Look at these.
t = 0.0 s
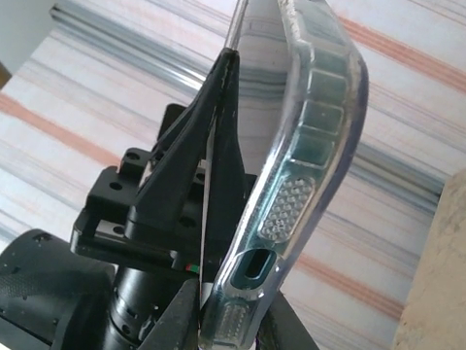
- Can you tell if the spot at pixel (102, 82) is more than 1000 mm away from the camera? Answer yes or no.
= no
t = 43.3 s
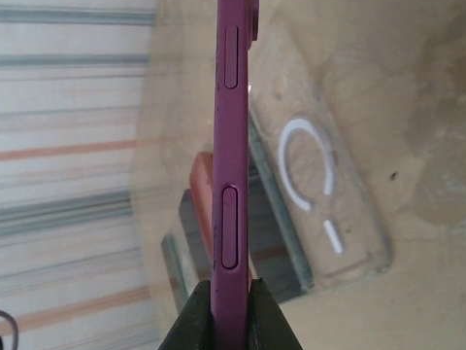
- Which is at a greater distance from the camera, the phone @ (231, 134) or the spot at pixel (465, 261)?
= spot at pixel (465, 261)
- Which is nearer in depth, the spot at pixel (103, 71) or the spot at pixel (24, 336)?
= spot at pixel (103, 71)
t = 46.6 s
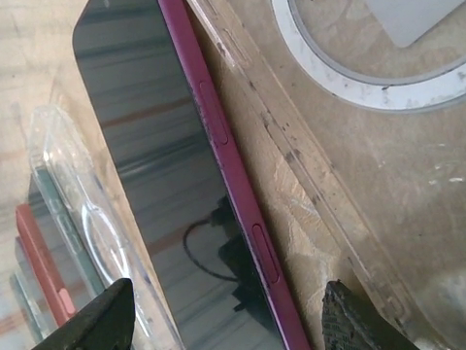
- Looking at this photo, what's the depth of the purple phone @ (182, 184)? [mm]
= 121
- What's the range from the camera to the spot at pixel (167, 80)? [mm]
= 111
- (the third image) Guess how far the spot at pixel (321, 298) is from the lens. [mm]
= 102
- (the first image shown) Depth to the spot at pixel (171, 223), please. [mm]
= 164
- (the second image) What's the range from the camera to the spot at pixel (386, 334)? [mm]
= 187
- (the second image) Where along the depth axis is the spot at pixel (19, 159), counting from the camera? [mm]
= 754
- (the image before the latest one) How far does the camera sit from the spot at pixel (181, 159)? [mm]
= 491
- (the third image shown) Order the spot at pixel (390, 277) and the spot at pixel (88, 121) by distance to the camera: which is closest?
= spot at pixel (390, 277)
